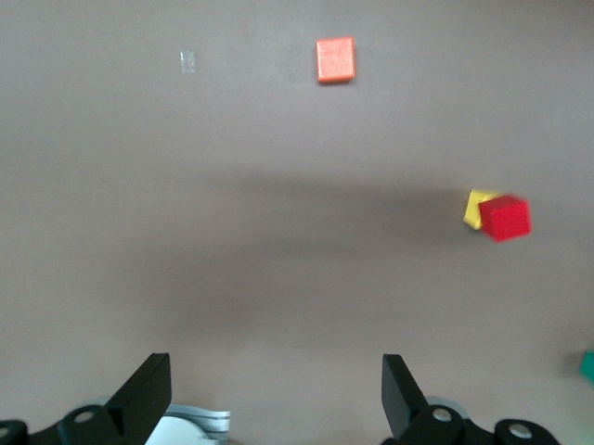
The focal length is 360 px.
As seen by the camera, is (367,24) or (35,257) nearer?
(367,24)

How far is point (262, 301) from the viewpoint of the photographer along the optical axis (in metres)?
0.645

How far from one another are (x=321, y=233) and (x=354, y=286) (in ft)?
0.374

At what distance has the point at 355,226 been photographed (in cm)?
59.9

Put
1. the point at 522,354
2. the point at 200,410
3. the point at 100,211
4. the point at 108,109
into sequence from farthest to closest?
the point at 200,410, the point at 522,354, the point at 100,211, the point at 108,109

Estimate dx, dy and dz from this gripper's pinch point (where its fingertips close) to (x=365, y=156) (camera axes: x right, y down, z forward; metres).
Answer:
(0.112, -0.172, 0.399)

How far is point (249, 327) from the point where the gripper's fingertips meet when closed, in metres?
0.520

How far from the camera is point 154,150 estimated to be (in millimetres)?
566

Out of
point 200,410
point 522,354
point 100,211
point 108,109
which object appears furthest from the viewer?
point 200,410

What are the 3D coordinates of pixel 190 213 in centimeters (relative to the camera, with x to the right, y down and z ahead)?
(-18.1, -2.1, 59.7)

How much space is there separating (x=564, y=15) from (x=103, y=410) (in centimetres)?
67.7

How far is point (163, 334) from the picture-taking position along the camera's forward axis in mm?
670

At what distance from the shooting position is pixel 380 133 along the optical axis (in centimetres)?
55.3

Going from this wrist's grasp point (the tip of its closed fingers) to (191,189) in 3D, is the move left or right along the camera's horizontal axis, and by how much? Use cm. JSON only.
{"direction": "left", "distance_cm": 16.6}

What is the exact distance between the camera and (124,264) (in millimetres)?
628

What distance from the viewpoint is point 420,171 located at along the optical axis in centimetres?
56.9

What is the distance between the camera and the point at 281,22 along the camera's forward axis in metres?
0.508

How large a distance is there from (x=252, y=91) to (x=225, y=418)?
631 mm

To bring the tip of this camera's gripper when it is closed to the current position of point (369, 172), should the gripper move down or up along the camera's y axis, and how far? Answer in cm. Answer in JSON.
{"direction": "up", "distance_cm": 14.7}

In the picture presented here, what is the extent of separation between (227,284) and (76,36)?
0.443 meters

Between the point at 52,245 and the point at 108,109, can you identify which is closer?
the point at 108,109

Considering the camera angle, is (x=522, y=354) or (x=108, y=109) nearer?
(x=108, y=109)

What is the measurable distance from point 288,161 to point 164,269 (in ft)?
0.944

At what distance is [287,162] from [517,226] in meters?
0.344

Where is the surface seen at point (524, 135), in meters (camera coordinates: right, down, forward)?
(0.346, -0.140, 0.549)

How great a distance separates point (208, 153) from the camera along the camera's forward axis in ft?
1.858

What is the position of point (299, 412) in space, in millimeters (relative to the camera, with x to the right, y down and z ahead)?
(-1, 374, 721)
